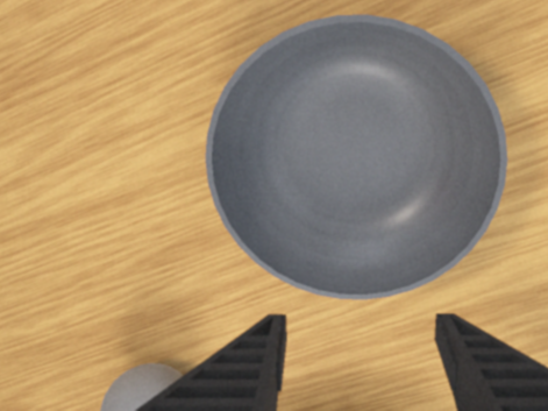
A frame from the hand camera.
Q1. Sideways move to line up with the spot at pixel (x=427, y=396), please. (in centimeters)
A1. Right 5.5 cm

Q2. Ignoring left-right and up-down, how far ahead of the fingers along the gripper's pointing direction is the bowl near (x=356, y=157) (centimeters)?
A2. Approximately 14.0 cm

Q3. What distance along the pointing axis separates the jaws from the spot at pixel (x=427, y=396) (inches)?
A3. Approximately 5.9 in

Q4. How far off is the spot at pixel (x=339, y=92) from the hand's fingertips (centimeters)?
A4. Approximately 14.7 cm

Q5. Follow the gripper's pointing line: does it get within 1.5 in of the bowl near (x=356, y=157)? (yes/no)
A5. Yes

